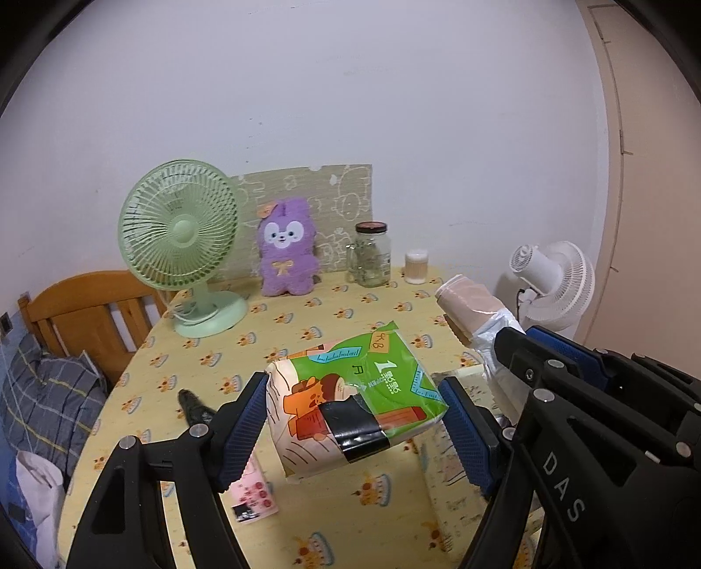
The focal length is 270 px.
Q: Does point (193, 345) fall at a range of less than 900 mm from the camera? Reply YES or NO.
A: YES
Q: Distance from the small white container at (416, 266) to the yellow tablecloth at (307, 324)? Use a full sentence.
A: The 3D distance between the yellow tablecloth at (307, 324) and the small white container at (416, 266) comes to 293 mm.
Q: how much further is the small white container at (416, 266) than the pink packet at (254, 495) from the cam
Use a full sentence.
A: Compared with the pink packet at (254, 495), the small white container at (416, 266) is farther from the lens by 414 mm.
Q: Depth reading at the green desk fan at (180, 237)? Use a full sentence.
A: The camera sees the green desk fan at (180, 237) at a depth of 337 mm.
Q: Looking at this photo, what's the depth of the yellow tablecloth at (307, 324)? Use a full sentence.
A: The range from the camera to the yellow tablecloth at (307, 324) is 491 mm.
